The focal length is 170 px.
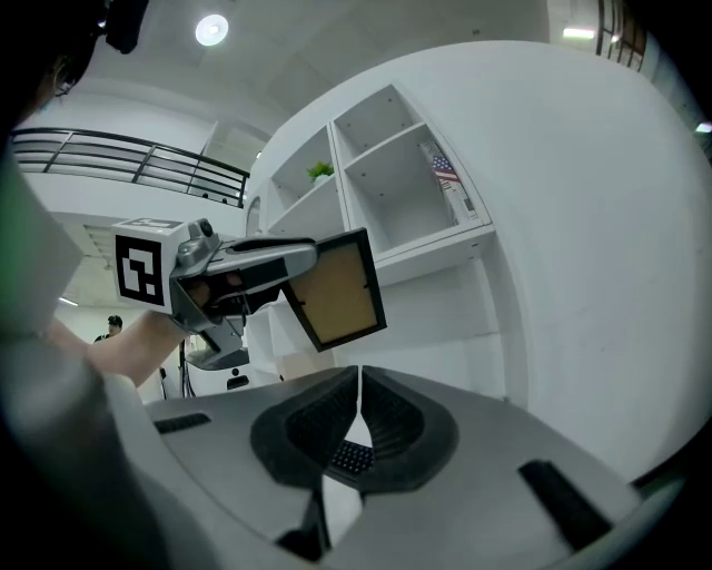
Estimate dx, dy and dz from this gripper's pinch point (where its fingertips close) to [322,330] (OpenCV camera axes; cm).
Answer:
(-4.3, 1.2, 11.9)

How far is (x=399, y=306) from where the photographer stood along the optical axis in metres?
0.607

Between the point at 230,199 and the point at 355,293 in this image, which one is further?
the point at 230,199

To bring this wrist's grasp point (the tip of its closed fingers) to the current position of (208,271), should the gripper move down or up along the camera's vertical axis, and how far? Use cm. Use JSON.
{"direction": "up", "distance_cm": 6.3}

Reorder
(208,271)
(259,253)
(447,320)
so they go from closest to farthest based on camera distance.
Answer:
(208,271) < (259,253) < (447,320)

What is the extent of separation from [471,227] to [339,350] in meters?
0.701

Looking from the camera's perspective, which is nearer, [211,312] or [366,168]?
[211,312]

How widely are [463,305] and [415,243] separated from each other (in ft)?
1.041

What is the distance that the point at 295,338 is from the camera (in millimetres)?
644

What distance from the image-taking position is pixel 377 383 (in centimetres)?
8.7

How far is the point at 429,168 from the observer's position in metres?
0.413

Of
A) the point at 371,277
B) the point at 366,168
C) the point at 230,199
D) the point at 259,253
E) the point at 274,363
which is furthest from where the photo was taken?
the point at 230,199

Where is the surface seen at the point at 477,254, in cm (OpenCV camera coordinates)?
(31.6, -7.7, 38.8)

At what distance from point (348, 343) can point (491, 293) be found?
0.583m

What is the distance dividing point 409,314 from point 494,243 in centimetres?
37.6

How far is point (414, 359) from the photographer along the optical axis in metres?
0.561

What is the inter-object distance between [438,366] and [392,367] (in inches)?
7.00

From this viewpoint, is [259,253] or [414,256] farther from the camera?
[414,256]

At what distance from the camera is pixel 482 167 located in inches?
10.02

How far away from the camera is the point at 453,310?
0.504 m

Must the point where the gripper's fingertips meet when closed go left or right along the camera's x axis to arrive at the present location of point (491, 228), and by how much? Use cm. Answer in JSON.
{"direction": "right", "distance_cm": 24.1}

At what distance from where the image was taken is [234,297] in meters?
0.146

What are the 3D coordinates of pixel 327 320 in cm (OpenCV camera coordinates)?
(-4.1, 4.9, 22.0)

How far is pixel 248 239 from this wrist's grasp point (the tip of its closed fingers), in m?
0.171

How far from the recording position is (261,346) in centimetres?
75.8

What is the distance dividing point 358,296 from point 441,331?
43.6 centimetres

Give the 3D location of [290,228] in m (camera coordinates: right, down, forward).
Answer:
(-0.297, -0.241, 0.691)
